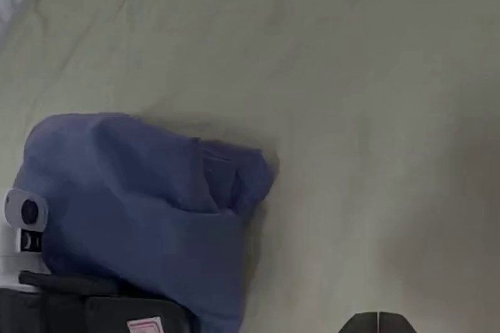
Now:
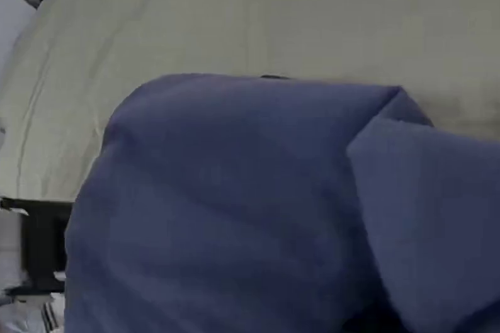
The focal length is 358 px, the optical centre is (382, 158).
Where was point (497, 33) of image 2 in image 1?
[214, 77]
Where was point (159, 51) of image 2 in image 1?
[67, 105]
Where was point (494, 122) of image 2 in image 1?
[200, 125]
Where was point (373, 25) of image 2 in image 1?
[164, 82]
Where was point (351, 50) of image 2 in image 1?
[152, 97]
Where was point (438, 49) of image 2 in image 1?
[187, 91]
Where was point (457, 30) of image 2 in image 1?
[198, 79]
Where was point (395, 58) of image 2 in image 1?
[169, 99]
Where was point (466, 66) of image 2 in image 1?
[196, 98]
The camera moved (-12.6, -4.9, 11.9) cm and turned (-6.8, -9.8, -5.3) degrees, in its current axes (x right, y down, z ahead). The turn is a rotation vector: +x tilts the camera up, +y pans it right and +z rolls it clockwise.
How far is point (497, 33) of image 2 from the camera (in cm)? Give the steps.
In image 1: (214, 77)
Lens distortion: too large to triangulate
Depth by eye ≈ 14.2 cm
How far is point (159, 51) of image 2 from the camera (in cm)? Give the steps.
In image 1: (67, 105)
Lens distortion: too large to triangulate
Depth by eye ≈ 22.0 cm
